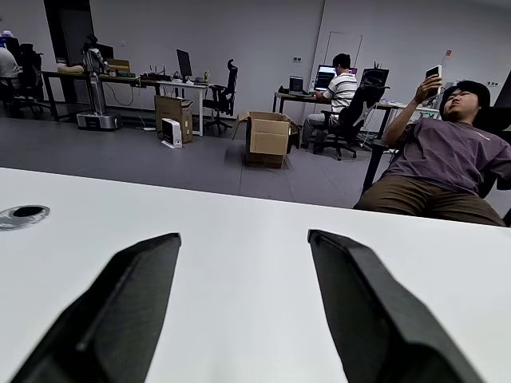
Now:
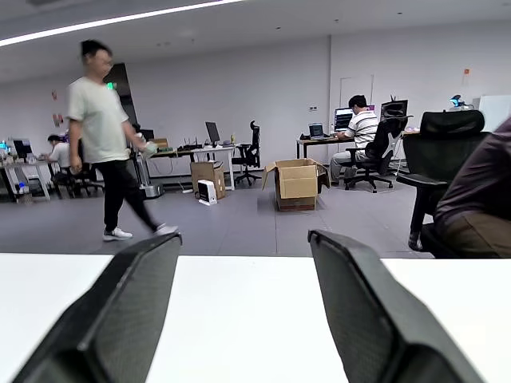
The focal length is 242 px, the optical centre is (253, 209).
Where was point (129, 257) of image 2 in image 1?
on the gripper
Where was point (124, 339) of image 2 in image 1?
on the gripper
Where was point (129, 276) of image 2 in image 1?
on the gripper
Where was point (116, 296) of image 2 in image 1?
on the gripper
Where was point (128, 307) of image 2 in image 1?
on the gripper
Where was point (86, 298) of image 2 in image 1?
on the gripper
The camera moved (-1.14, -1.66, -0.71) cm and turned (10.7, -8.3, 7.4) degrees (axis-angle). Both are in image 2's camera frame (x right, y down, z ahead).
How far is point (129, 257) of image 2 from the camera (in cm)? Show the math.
Match in image 1: it moves with the camera, so can't triangulate
Depth ~ 7.0 cm
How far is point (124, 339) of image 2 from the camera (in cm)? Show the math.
Match in image 1: it moves with the camera, so can't triangulate
Depth ~ 5.9 cm
